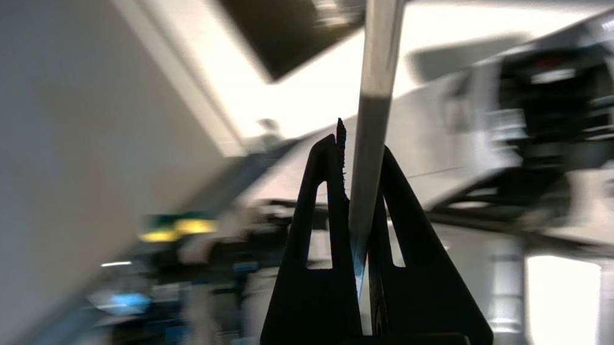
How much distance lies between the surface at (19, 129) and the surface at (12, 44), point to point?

about 13.8 centimetres

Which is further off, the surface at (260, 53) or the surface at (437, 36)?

the surface at (260, 53)

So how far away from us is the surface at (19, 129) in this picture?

about 60.9 centimetres

